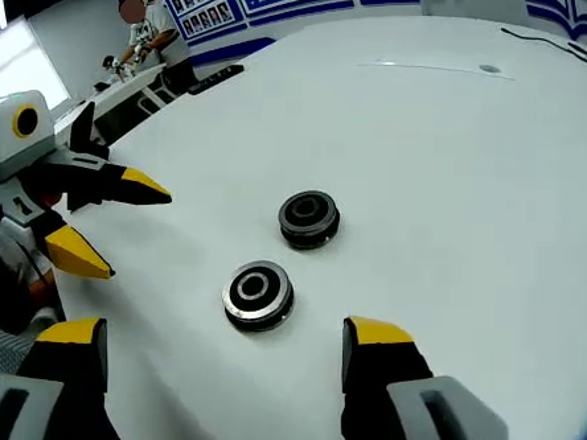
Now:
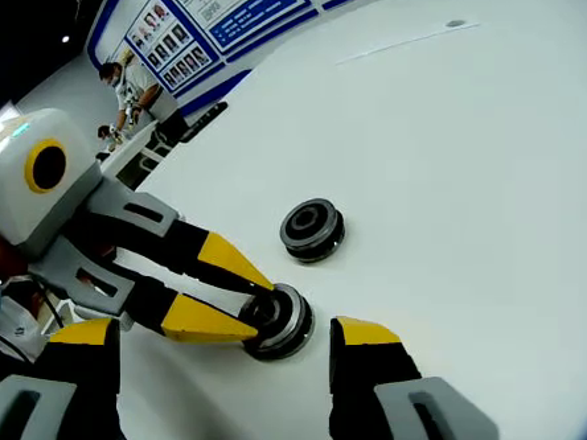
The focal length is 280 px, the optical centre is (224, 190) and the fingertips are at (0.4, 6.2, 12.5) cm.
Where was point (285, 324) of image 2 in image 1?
[271, 301]
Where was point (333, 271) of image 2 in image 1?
[324, 261]
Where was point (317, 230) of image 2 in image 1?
[316, 222]
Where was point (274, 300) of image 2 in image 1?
[263, 277]
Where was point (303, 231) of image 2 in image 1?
[301, 219]
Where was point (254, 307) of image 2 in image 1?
[242, 279]
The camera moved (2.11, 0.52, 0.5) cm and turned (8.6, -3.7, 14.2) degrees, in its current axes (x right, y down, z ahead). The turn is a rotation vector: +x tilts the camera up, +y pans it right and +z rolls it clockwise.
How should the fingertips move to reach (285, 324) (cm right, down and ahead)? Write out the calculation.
Match in image 1: (271, 301)
Lens distortion: large, but it mostly cancels out here
Without the rotation = (271, 301) rotated by (-8.6, 3.7, -14.2) degrees = (328, 336)
Parallax in x = 328 - 285 = 43 px
Pixels from centre = 328 - 224 = 104 px
Depth = (focal length * move right - pixels from centre * move ahead) / parallax = (280 * 2.11 - 104 * 0.5) / 43 = (590.8 - 52) / 43 = 538.8 / 43 = 12.5 cm
Right of the camera ~ 3.0 cm
Down from the camera ~ 6.6 cm
From the fingertips = (right, down, depth) - fingertips = (3.0, 6.6, 12.5) - (0.4, 6.2, 12.5) = (2.6, 0.4, 0.0) cm
Between the fingers? maybe
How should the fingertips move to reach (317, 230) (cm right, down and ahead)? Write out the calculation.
Match in image 1: (316, 222)
Lens distortion: small
Without the rotation = (316, 222) rotated by (-8.6, 3.7, -14.2) degrees = (349, 239)
Parallax in x = 349 - 317 = 32 px
Pixels from centre = 349 - 224 = 125 px
Depth = (focal length * move right - pixels from centre * move ahead) / parallax = (280 * 2.11 - 125 * 0.5) / 32 = (590.8 - 62.5) / 32 = 528.3 / 32 = 16.5 cm
Right of the camera ~ 5.8 cm
Down from the camera ~ 2.5 cm
From the fingertips = (right, down, depth) - fingertips = (5.8, 2.5, 16.5) - (0.4, 6.2, 12.5) = (5.4, -3.7, 4.0) cm
Between the fingers? no
